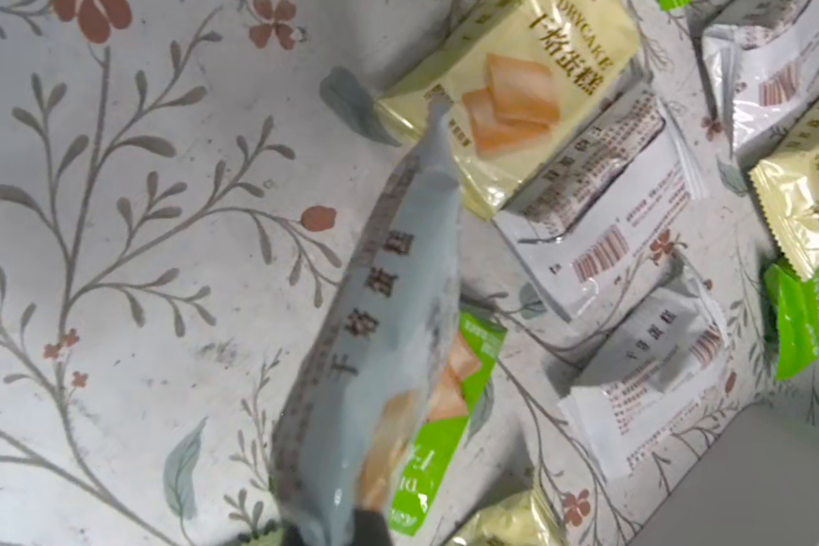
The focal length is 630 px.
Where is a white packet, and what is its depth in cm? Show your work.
Location: (657, 364)
Opposite edges: (610, 334), (694, 416)
Size in pixels = √((694 − 610)² + (416 − 334)²) = 117 px
True size ≈ 4.4 cm
Depth = focal length × true size / size in pixels = 630 × 4.4 / 117 = 23.7 cm
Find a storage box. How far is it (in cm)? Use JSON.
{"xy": [789, 505], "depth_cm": 25.2}
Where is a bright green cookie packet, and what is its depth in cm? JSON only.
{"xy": [813, 301], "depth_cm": 27.5}
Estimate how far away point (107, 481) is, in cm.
17.5
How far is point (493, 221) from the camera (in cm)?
21.0
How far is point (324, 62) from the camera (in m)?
0.184
